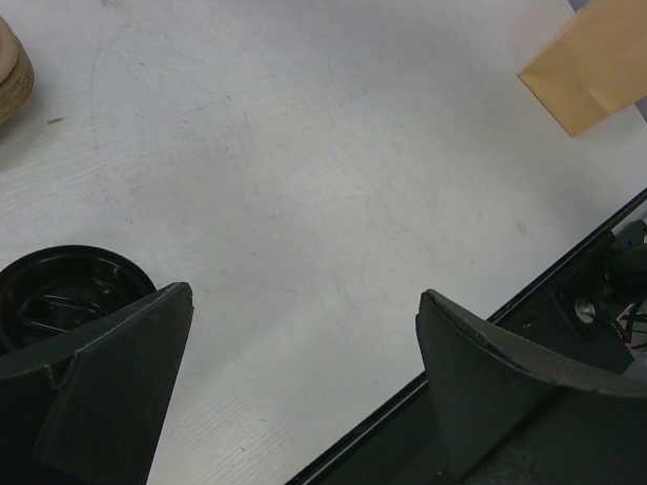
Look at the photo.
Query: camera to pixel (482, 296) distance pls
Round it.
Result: 44 cm
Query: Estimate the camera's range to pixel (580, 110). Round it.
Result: 52 cm
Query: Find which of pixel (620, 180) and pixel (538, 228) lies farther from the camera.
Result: pixel (620, 180)
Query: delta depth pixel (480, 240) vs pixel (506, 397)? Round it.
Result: 38 cm
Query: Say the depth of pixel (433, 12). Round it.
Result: 52 cm
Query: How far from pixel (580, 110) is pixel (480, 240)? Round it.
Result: 23 cm
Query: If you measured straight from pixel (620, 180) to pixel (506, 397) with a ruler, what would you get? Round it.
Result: 62 cm
